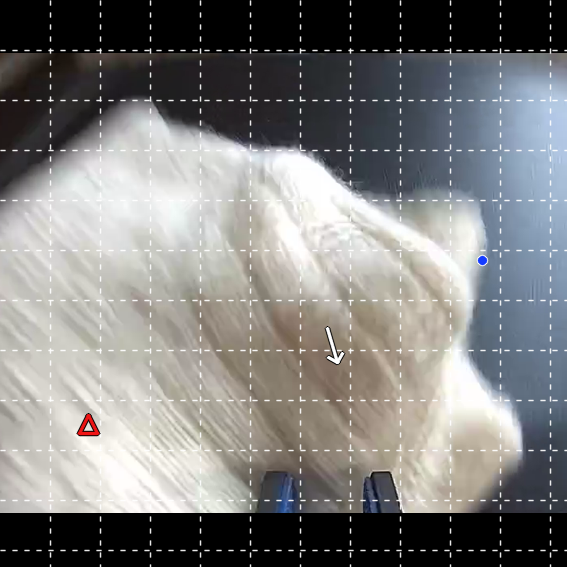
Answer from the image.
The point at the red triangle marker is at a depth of 133 millimeters.
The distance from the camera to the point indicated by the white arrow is 119 millimeters.
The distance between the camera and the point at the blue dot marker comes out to 202 millimeters.
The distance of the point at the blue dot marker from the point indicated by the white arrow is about 114 millimeters.
